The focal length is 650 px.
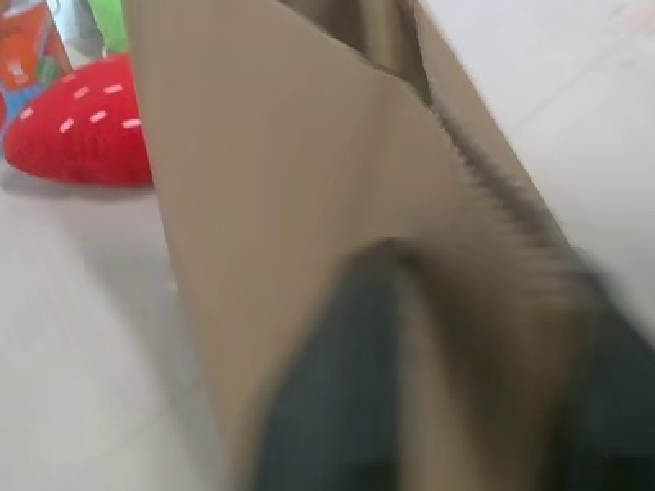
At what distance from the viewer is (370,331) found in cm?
7.0

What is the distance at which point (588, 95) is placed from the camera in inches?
14.84

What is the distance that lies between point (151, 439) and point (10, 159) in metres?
0.189

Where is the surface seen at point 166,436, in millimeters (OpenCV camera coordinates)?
(-55, 65, 231)

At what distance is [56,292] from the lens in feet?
0.998

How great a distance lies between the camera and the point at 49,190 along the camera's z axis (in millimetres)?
384

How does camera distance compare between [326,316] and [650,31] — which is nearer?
[326,316]

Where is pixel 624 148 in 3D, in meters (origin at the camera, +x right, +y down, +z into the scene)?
(0.157, -0.052, 0.328)

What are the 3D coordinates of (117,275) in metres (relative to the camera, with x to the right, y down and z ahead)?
(-0.095, 0.014, 0.308)

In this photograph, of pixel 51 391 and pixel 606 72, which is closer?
pixel 51 391

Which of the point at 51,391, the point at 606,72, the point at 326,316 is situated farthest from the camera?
the point at 606,72

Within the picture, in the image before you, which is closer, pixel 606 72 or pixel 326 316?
pixel 326 316

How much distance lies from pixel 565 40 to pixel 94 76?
1.031 ft

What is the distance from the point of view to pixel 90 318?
0.937 ft

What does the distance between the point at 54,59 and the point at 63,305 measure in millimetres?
158

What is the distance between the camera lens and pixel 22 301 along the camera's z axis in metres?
0.302

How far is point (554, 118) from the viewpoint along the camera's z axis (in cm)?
36.1

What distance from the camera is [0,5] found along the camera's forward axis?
343 mm

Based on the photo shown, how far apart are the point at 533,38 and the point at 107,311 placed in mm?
345

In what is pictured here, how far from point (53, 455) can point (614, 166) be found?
0.904ft

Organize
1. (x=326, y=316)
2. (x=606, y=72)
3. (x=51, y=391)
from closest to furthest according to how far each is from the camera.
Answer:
(x=326, y=316), (x=51, y=391), (x=606, y=72)

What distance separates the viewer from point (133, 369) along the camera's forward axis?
0.258 metres

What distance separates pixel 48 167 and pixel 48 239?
3.6 cm
